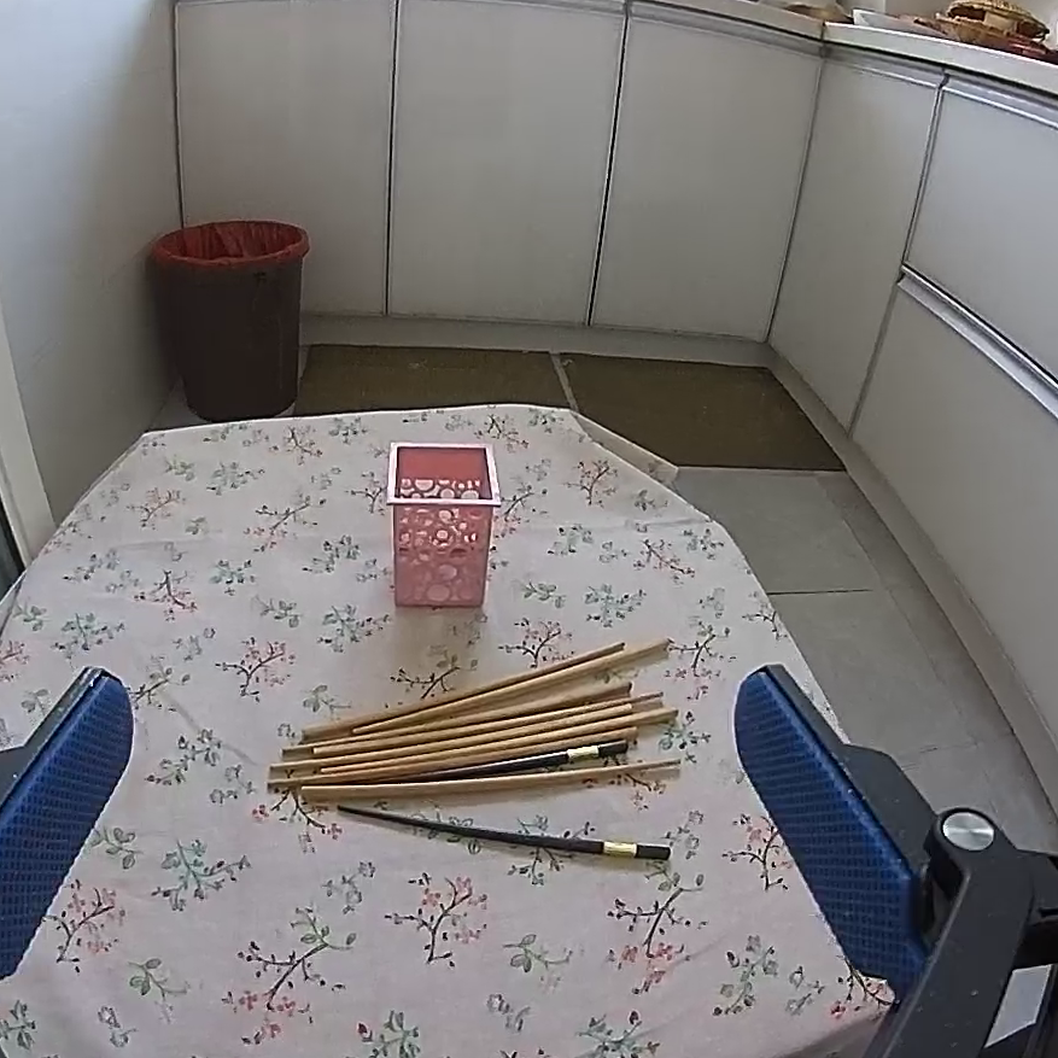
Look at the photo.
### The wooden chopstick @ column 629, row 767 is the target. Which way does the pink basket @ column 427, row 560 have to move in the image to reach it, right or left? Format: JSON
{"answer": "right"}

### Would the pink basket @ column 427, row 560 be too wide to fit between fingers spread 5 centimetres apart? Format: JSON
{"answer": true}

### Camera directions only: what left/right, up/down and forward/back move takes the pink basket @ column 427, row 560 to the black chopstick @ column 474, row 833? (Unit: cm) Count right and down and forward as positive. Format: JSON
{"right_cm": 2.9, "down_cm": 14.6, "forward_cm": -13.2}

### The pink basket @ column 427, row 560 remains still. In the picture, must the wooden chopstick @ column 629, row 767 travel down or up to get to it? Format: JSON
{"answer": "up"}

